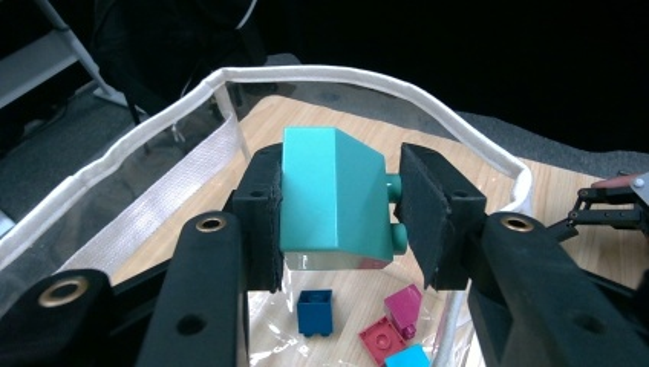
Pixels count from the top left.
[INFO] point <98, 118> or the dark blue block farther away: point <98, 118>
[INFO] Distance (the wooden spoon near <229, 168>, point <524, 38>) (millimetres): Wooden spoon not visible.
